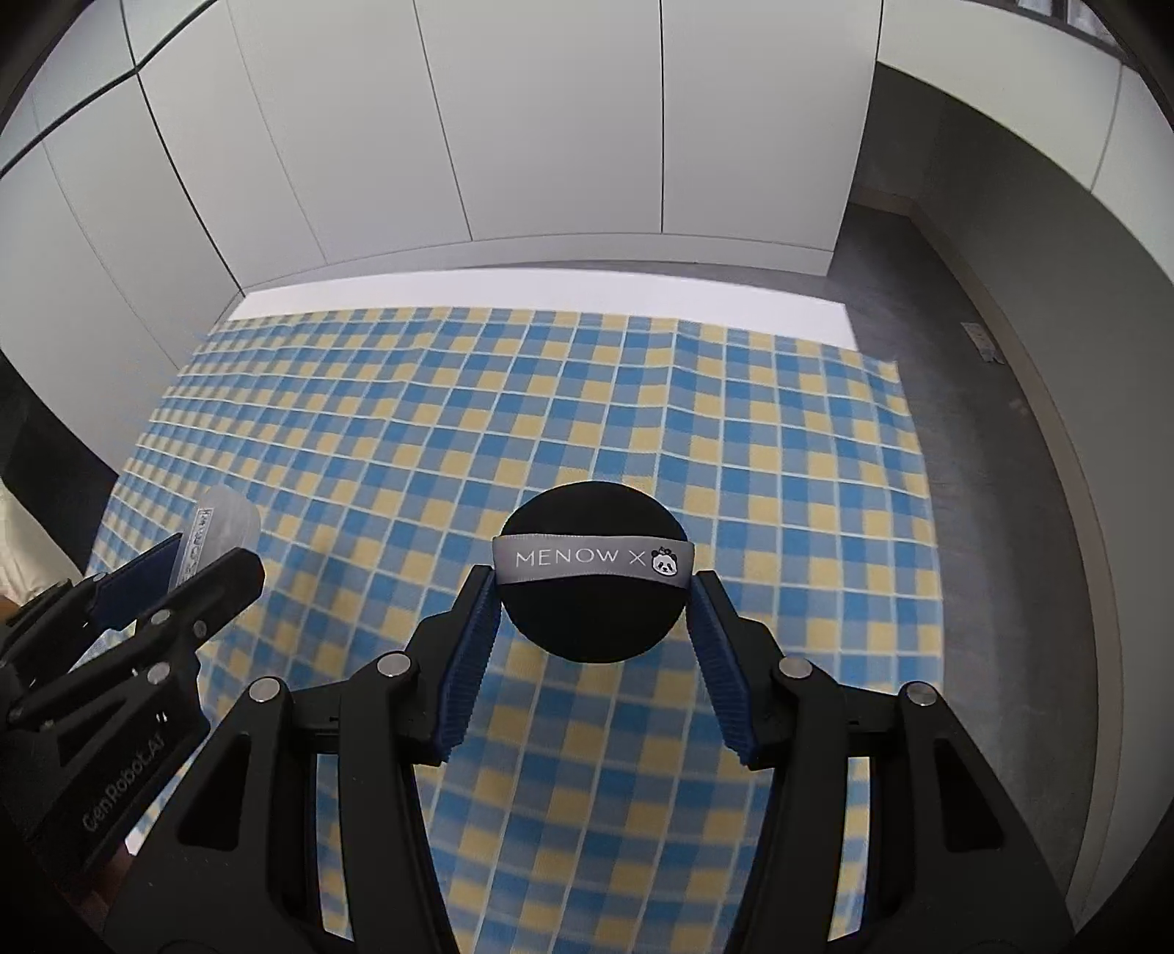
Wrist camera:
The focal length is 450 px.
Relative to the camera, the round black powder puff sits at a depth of 11.1 cm.
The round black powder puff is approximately 5.1 cm in width.
